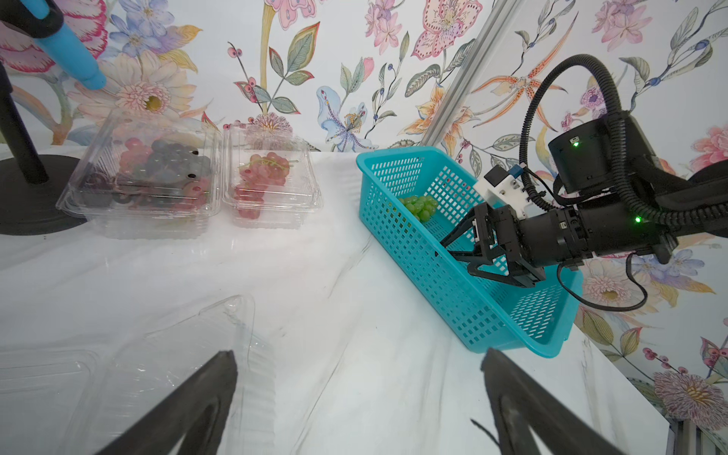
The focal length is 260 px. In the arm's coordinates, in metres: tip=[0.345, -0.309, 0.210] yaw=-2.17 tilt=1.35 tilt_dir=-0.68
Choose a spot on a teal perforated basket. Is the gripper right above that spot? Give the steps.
Teal perforated basket: pixel (501, 316)
Spot straight below the gripper: below the image
Error right in the image ≈ 0.200 m
Error up in the image ≈ 0.110 m
Image right, in the arm's axes = (cos(yaw), sin(yaw)) = (cos(-2.17), sin(-2.17)) = (-0.564, -0.826)
Image up, in the arm's axes = (-sin(yaw), cos(yaw)) = (0.826, -0.564)
Move = error right × image right + error up × image up = 0.200 × (-0.564, -0.826) + 0.110 × (0.826, -0.564) = (-0.022, -0.227) m
New position = tip + move = (0.345, -0.309) + (-0.022, -0.227) = (0.323, -0.536) m
Length of the move = √((-0.022)² + (-0.227)²) = 0.228 m
Lined up (within 0.02 m)? 0.228 ≥ 0.02, so no
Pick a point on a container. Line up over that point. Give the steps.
Container: pixel (142, 185)
Spot straight below the gripper: below the image
Error right in the image ≈ -0.194 m
Error up in the image ≈ 0.183 m
Image right, in the arm's axes = (cos(yaw), sin(yaw)) = (cos(-2.17), sin(-2.17)) = (-0.564, -0.826)
Image up, in the arm's axes = (-sin(yaw), cos(yaw)) = (0.826, -0.564)
Move = error right × image right + error up × image up = -0.194 × (-0.564, -0.826) + 0.183 × (0.826, -0.564) = (0.261, 0.057) m
New position = tip + move = (0.345, -0.309) + (0.261, 0.057) = (0.606, -0.252) m
Length of the move = √(0.261² + 0.057²) = 0.267 m
Lined up before moving (within 0.02 m)? 0.267 ≥ 0.02, so no
